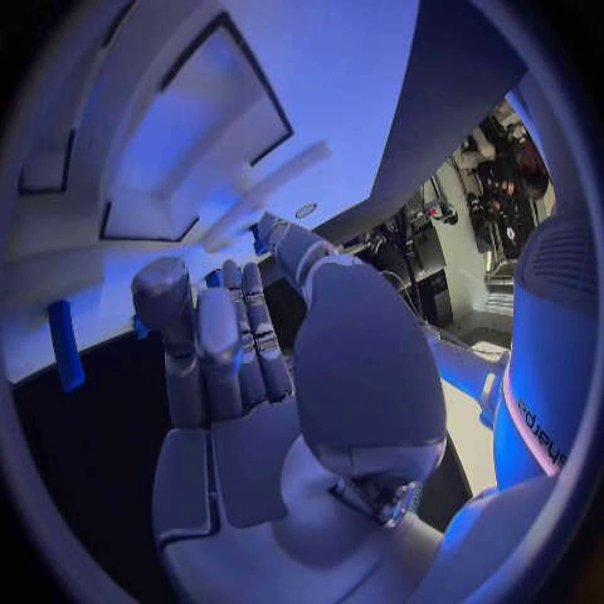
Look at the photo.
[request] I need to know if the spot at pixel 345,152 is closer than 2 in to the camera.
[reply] No
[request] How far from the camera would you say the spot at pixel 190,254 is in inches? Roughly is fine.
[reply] Close to 5 in.
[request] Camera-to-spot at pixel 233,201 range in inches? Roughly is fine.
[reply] It's roughly 4 in from the lens.
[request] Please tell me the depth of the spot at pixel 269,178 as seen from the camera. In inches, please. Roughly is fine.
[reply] Its depth is about 4 in.
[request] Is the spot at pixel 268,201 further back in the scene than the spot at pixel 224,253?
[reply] No
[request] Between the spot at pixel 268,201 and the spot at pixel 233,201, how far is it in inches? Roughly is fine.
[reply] I get 1 in.
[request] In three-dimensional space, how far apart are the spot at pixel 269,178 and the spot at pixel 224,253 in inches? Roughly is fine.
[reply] 4 in
